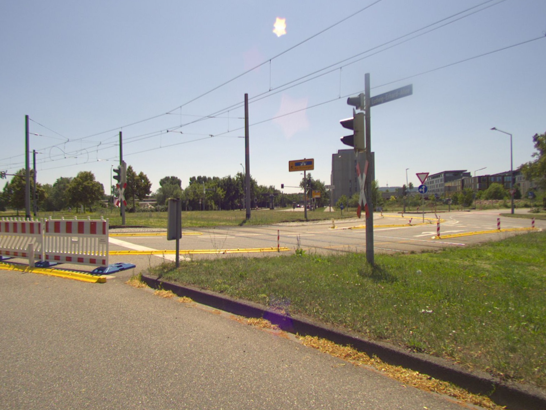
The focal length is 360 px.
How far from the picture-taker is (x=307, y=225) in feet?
66.5

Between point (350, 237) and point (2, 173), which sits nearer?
point (350, 237)

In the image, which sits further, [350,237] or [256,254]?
[350,237]

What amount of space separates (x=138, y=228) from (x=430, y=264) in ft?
45.0

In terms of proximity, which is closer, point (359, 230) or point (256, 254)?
point (256, 254)

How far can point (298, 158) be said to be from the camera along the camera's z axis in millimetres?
24936

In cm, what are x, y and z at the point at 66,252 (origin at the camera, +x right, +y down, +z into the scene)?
(-561, 126, 934)

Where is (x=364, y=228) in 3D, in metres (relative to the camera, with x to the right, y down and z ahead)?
(4.65, 1.16, 18.85)

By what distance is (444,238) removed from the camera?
46.1ft

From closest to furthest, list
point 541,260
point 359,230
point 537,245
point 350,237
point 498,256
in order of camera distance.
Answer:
point 541,260, point 498,256, point 537,245, point 350,237, point 359,230

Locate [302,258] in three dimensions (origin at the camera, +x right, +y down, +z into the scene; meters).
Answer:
(0.73, 1.30, 9.19)

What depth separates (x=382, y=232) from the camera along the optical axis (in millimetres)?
16417

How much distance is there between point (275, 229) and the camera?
18.0 metres

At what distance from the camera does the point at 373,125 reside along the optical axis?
25.7ft

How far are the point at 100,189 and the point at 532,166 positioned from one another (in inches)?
2758

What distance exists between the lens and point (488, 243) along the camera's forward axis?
41.7 feet

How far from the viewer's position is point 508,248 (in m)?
10.5

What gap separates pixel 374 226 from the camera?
794 inches

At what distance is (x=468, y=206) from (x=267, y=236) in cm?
738

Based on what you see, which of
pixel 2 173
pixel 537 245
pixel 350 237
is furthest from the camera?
pixel 2 173

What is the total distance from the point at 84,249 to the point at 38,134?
2378cm

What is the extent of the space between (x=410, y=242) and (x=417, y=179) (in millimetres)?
12575

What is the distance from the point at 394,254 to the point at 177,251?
5768 mm
